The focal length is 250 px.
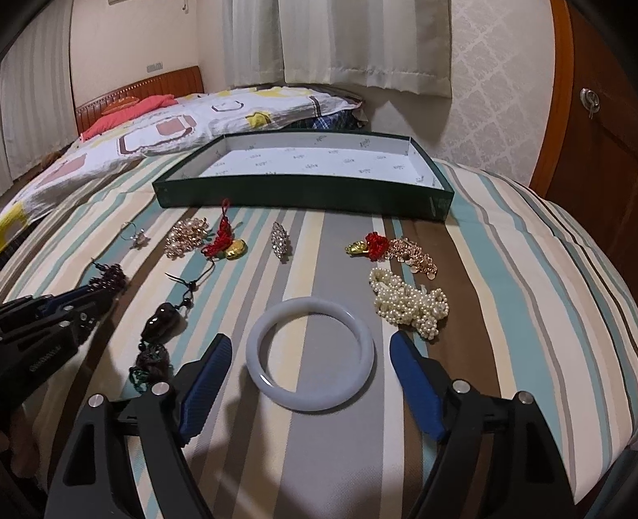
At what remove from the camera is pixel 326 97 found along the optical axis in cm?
83.7

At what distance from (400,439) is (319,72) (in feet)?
3.797

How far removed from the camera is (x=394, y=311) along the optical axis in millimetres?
141

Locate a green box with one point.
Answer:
(301, 193)

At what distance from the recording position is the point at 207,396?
7.5 cm

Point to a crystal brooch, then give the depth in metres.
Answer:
(279,240), 0.198 metres

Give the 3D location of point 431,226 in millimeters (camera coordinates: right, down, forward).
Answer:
(110, -33, 226)

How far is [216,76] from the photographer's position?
5.811 ft

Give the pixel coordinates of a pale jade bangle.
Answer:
(311, 356)

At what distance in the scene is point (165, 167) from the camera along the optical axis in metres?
0.372

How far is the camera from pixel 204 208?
24.8 cm

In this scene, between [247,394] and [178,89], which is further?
[178,89]

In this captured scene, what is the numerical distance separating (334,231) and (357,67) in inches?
35.14

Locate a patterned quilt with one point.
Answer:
[154, 132]

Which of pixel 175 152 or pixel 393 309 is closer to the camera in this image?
pixel 393 309

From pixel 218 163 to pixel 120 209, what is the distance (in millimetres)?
173

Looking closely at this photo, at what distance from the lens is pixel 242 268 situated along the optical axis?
7.10 inches

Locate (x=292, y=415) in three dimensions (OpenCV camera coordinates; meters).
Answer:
(-0.012, 0.075, 0.103)

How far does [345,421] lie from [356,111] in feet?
3.453

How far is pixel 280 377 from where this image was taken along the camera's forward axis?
0.390ft

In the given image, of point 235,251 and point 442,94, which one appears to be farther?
point 442,94

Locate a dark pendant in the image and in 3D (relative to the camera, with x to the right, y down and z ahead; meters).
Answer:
(160, 324), at (-0.097, 0.039, 0.127)
